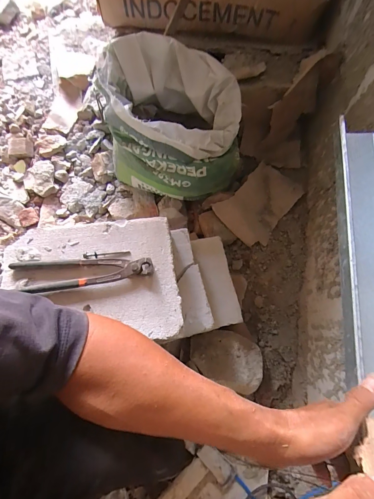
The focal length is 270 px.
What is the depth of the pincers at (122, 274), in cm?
41.6
